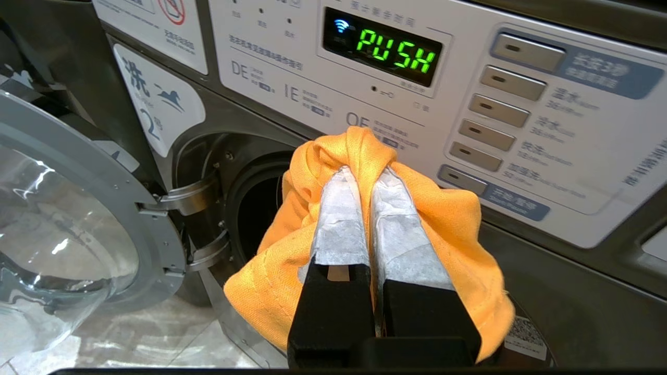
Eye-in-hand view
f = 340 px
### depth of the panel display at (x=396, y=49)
It's about 7.0 inches away.

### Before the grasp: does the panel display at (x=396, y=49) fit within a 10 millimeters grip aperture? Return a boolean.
false

